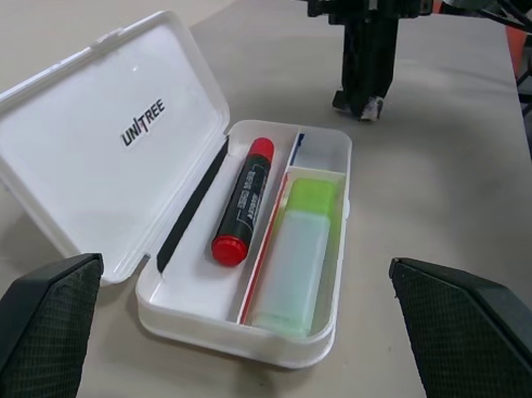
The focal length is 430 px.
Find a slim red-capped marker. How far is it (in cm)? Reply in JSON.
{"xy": [242, 202], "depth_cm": 23.5}
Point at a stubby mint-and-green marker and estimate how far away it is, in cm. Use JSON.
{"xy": [298, 254], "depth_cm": 21.1}
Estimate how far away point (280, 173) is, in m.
0.286
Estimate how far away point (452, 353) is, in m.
0.077
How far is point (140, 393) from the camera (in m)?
0.170
